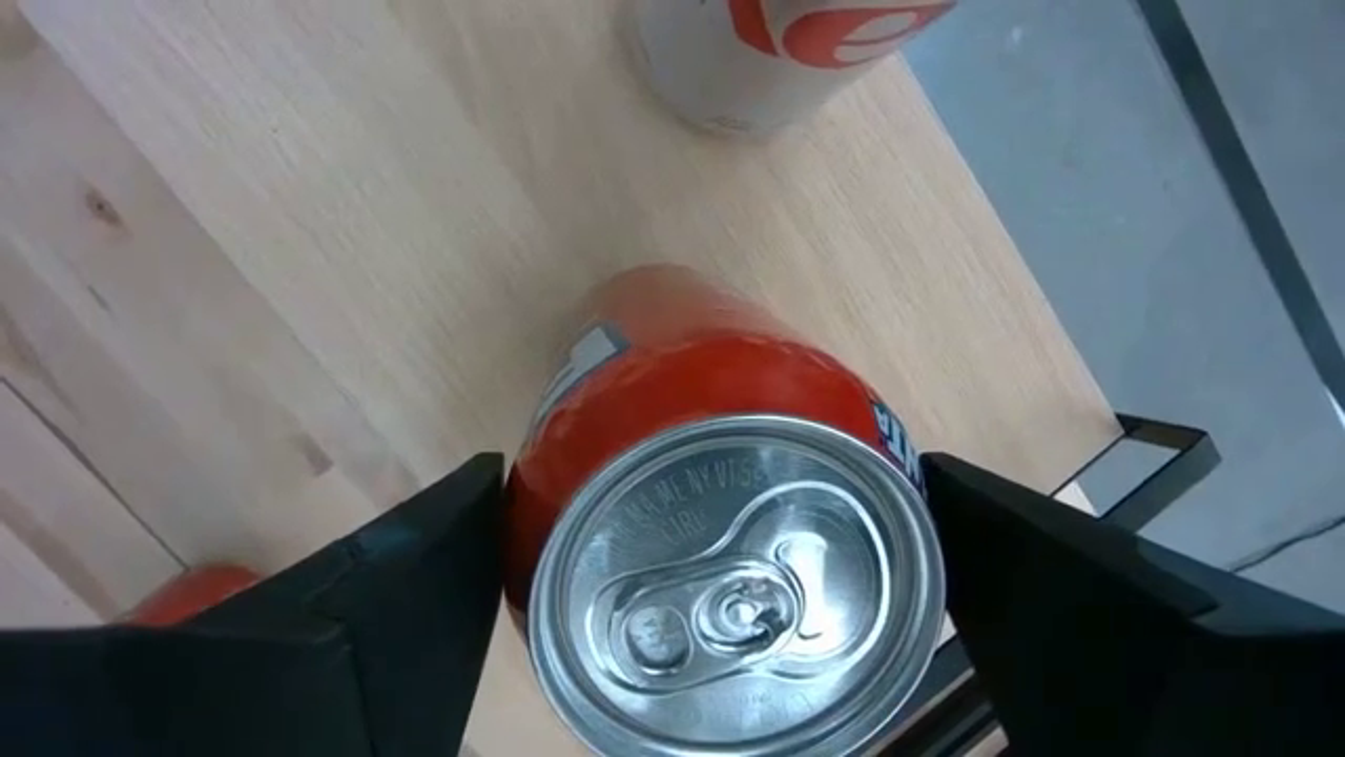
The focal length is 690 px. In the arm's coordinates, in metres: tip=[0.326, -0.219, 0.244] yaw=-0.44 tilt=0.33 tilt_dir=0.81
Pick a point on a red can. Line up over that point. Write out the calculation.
Red can: pixel (684, 356)
Going straight down, the gripper lands at: (738, 492)
Error right in the picture ≈ -0.010 m
Error up in the picture ≈ 0.022 m
Picture right, in the arm's axes = (cos(yaw), sin(yaw)) = (cos(-0.44), sin(-0.44)) = (0.905, -0.426)
Picture up, in the arm's axes = (-sin(yaw), cos(yaw)) = (0.426, 0.905)
Move = error right · picture right + error up · picture up = -0.010 · (0.905, -0.426) + 0.022 · (0.426, 0.905) = (0.000, 0.024) m
Goal = tip + move = (0.326, -0.219) + (0.000, 0.024) = (0.326, -0.195) m
Length of the move = √(0.000² + 0.024²) = 0.024 m
Already lined up (within 0.02 m)? 0.024 ≥ 0.02, so no
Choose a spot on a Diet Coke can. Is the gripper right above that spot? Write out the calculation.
Diet Coke can: pixel (749, 59)
Going straight down, the gripper lands at: (738, 492)
Error right in the picture ≈ 0.010 m
Error up in the picture ≈ 0.083 m
Picture right, in the arm's axes = (cos(yaw), sin(yaw)) = (cos(-0.44), sin(-0.44)) = (0.905, -0.426)
Picture up, in the arm's axes = (-sin(yaw), cos(yaw)) = (0.426, 0.905)
Move = error right · picture right + error up · picture up = 0.010 · (0.905, -0.426) + 0.083 · (0.426, 0.905) = (0.044, 0.071) m
Goal = tip + move = (0.326, -0.219) + (0.044, 0.071) = (0.370, -0.148) m
Length of the move = √(0.044² + 0.071²) = 0.084 m
Lined up (within 0.02 m)? 0.084 ≥ 0.02, so no
